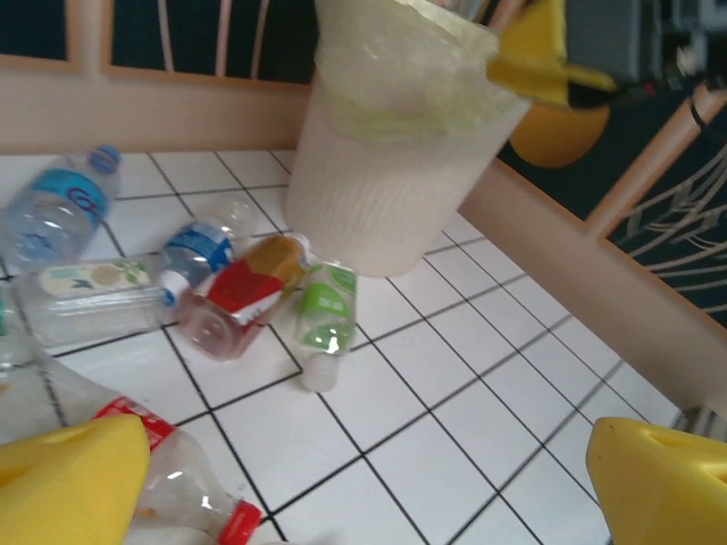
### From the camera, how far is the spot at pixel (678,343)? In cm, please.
about 69.9 centimetres

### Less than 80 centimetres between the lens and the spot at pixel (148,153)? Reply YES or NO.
YES

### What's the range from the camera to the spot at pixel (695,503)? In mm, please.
about 66 millimetres

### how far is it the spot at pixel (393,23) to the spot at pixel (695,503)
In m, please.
about 0.417 metres

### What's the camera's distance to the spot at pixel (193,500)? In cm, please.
about 29.8 centimetres

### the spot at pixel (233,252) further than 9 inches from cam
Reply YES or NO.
YES

